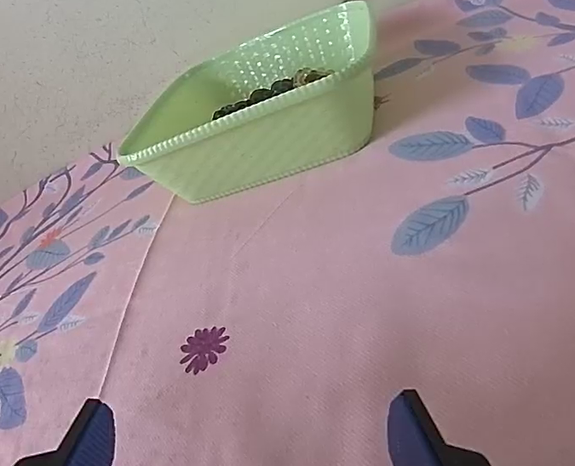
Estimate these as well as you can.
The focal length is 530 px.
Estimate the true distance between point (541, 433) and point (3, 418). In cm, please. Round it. approximately 27 centimeters
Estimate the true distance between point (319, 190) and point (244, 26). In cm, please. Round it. approximately 23 centimeters
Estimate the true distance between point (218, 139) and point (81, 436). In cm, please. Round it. approximately 22 centimeters
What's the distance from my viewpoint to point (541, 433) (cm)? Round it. approximately 14 centimeters
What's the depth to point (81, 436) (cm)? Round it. approximately 9 centimeters
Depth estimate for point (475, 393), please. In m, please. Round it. approximately 0.16 meters
